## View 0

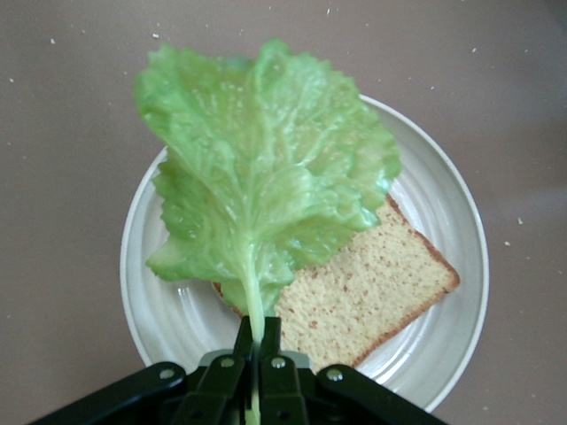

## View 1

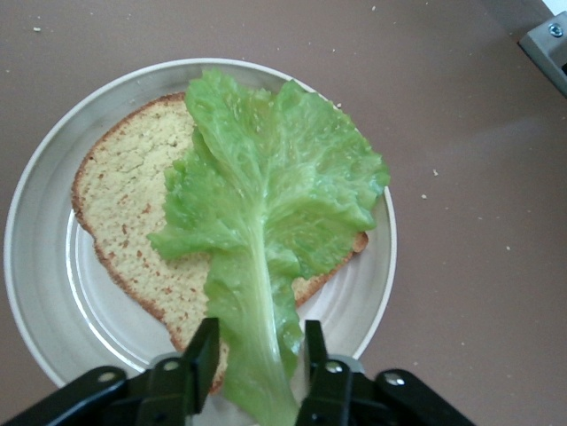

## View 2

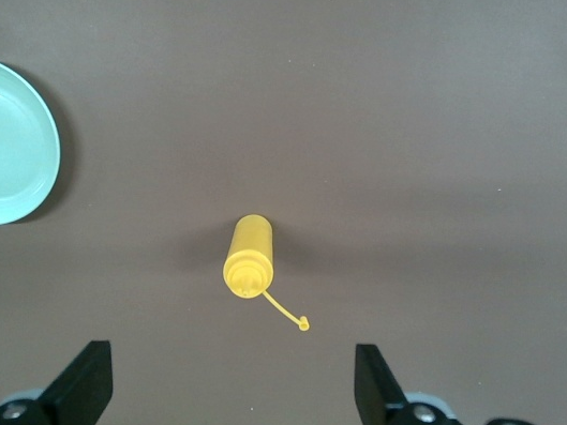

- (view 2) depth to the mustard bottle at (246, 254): 38.7cm
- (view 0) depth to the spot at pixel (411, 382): 18.5cm
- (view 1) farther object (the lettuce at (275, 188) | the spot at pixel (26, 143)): the spot at pixel (26, 143)
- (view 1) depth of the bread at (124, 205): 17.5cm
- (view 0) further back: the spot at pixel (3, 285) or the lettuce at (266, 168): the spot at pixel (3, 285)
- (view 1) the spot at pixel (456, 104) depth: 23.5cm
